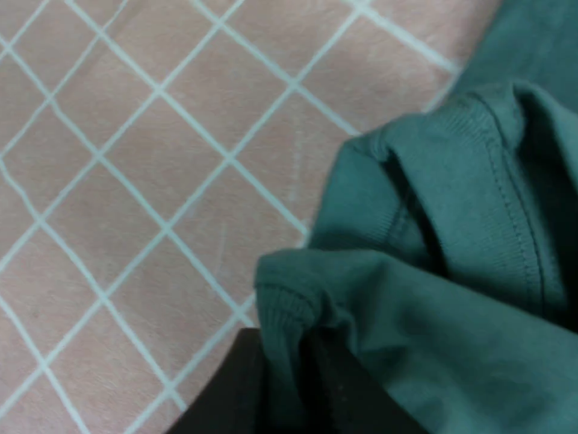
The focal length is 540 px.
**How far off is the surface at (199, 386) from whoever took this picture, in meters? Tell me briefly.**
The depth of the surface at (199, 386) is 0.21 m.

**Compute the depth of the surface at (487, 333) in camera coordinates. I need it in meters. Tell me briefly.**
The estimated depth of the surface at (487, 333) from the camera is 0.12 m.

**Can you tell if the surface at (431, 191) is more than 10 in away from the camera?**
No.

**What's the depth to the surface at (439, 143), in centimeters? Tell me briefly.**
The depth of the surface at (439, 143) is 13 cm.

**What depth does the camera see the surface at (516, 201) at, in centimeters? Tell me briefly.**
The surface at (516, 201) sits 13 cm from the camera.

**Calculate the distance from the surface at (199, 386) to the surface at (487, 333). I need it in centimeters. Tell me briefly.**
Between the surface at (199, 386) and the surface at (487, 333), the distance is 12 cm.

